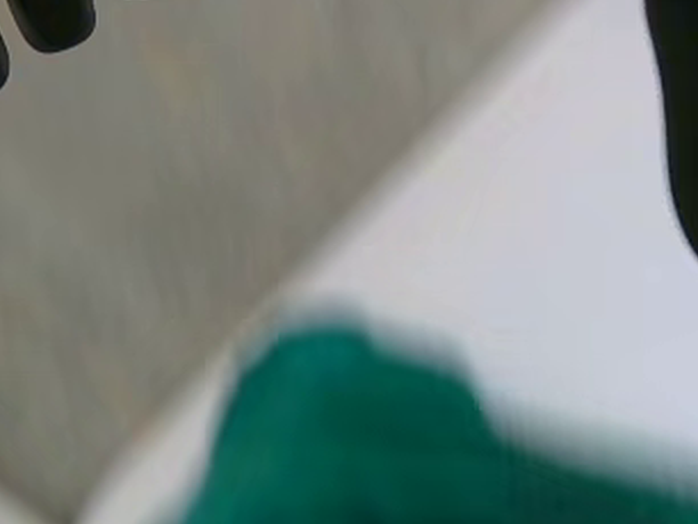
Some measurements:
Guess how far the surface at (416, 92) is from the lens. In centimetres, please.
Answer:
Depth: 56.4 centimetres.
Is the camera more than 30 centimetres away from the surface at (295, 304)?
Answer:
Yes.
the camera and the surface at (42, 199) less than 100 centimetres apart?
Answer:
Yes.
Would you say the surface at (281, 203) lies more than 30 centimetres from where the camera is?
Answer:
Yes.
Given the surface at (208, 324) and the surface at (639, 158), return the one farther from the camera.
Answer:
The surface at (208, 324), it's more distant.
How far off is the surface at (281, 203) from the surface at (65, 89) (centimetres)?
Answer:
roughly 14.6 centimetres
